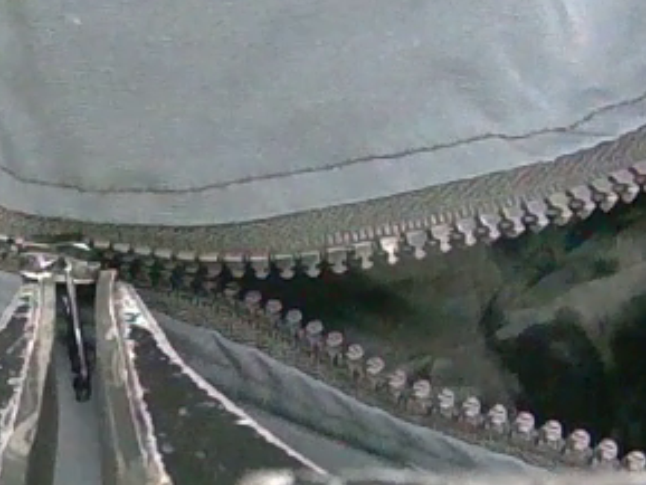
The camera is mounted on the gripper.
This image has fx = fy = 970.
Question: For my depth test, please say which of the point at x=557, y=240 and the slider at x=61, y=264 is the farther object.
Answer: point at x=557, y=240

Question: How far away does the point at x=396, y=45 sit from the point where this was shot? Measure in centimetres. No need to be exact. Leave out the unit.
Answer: 14

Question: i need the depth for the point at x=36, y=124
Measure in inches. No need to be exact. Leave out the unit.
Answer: 5

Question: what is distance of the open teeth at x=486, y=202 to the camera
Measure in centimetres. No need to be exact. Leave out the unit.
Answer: 14

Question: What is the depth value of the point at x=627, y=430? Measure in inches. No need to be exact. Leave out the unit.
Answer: 9

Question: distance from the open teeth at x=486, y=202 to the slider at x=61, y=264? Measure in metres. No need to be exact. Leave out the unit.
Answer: 0.06

